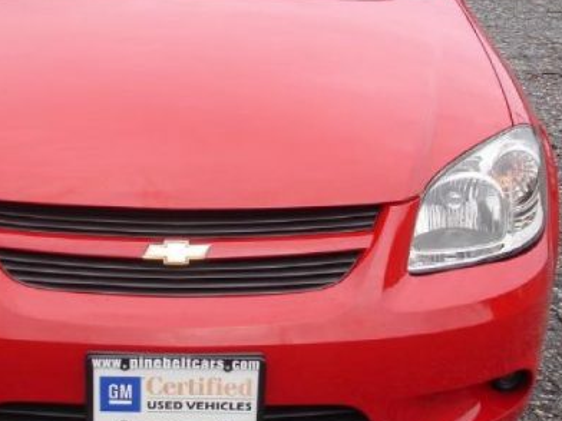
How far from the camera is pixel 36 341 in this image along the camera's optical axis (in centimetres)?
199

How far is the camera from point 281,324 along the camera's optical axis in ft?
6.68

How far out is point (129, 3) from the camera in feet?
9.32

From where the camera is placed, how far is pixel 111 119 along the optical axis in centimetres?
227

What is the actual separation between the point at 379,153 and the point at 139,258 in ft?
1.73

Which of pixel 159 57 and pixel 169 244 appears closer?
pixel 169 244

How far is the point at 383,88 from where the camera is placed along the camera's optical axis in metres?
2.46

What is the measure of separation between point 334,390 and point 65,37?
110 cm

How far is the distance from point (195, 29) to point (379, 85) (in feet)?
1.65

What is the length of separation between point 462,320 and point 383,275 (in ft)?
0.55

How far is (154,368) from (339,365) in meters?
0.33

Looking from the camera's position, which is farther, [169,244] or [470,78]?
[470,78]

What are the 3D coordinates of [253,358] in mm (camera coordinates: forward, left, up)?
(2025, 51, -265)

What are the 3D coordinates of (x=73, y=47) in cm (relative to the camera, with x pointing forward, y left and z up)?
(257, 48, 38)

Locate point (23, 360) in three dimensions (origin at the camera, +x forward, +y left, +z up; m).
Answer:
(2.00, 0.46, -0.27)

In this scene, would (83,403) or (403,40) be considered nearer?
(83,403)

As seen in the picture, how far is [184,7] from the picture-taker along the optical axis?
2833 millimetres

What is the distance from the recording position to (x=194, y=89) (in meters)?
2.39

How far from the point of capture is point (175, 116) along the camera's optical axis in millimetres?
2286

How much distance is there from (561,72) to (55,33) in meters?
4.51

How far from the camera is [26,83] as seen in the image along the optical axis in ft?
7.85
